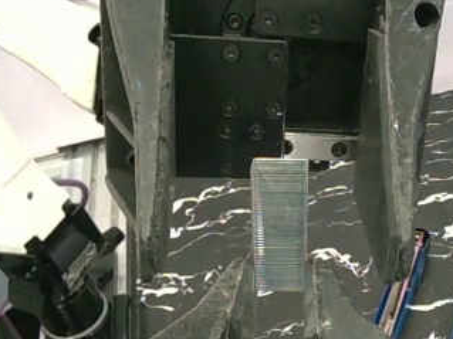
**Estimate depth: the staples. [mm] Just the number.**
144

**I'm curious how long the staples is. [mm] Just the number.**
32

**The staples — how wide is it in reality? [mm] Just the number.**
13

